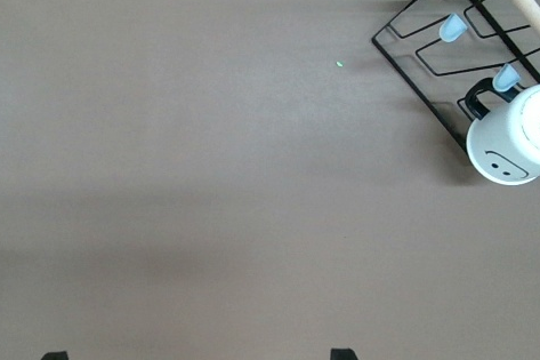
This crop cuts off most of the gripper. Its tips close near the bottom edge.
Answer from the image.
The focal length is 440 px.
After going 20 cm forward, am I still short of the cup at column 538, row 133?
yes
To center the cup at column 538, row 133 on the gripper's axis, what sideways and vertical motion is required in cm? Round it.
right by 32 cm and up by 9 cm
